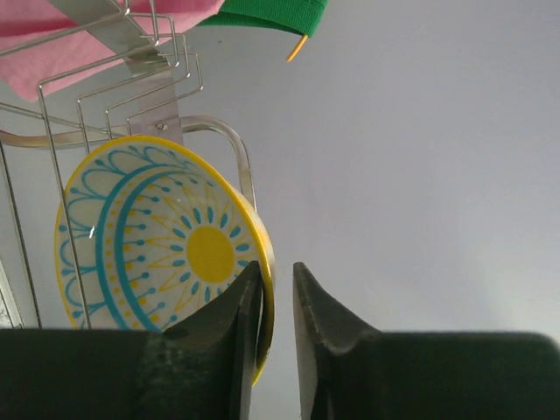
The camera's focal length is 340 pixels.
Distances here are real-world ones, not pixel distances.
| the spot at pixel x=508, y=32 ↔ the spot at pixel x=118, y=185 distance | 54.4 centimeters |
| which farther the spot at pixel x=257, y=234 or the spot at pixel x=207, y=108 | the spot at pixel x=207, y=108 |
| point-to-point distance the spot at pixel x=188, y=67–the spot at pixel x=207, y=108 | 6.1 centimeters |
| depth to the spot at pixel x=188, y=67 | 48.1 centimeters |
